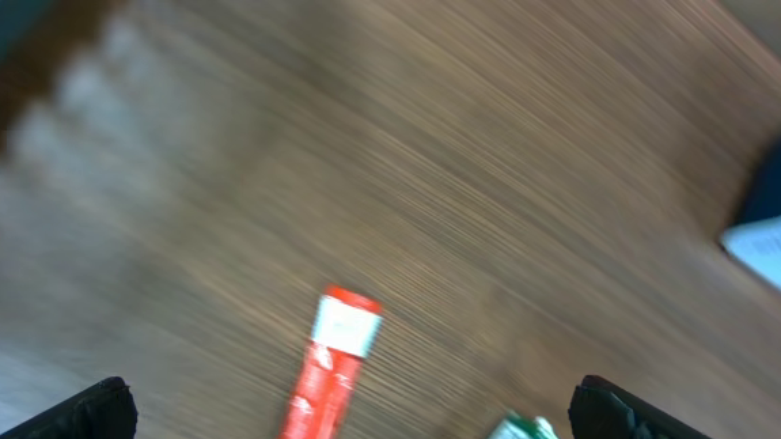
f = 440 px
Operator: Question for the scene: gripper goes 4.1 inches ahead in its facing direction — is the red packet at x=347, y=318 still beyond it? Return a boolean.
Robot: True
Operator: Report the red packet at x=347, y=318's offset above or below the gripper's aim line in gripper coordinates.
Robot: Down: 2.9 inches
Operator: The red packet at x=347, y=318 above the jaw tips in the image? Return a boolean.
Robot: True
